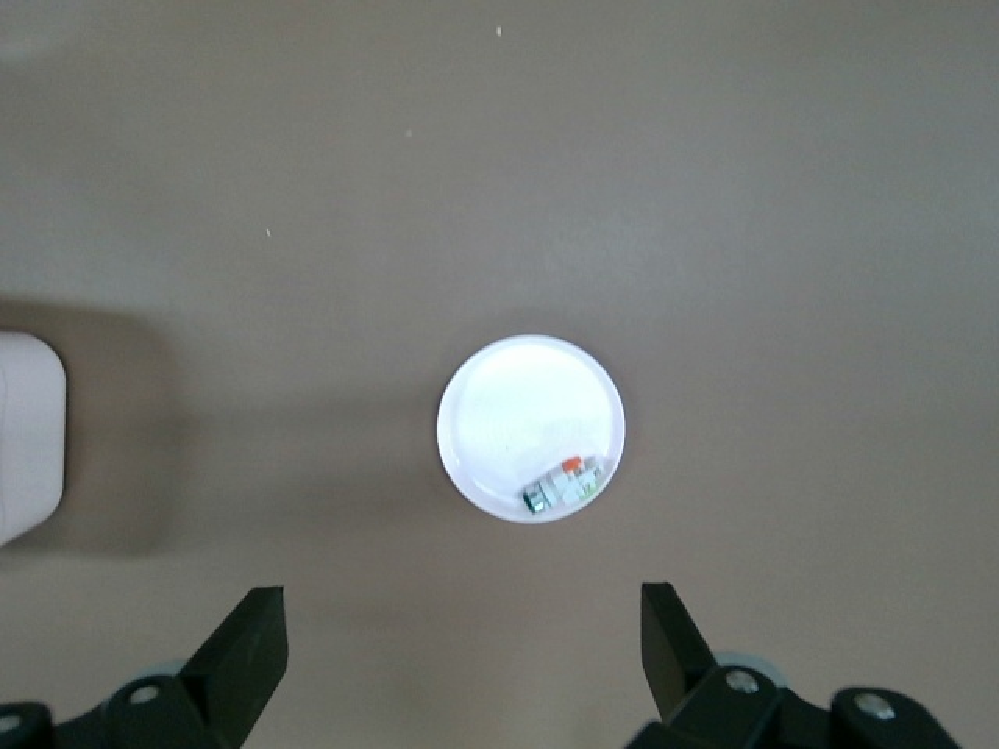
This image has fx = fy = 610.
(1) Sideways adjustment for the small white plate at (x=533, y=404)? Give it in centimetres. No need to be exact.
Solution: right by 4cm
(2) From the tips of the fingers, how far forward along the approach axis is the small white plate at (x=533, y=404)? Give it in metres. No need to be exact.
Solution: 0.44m
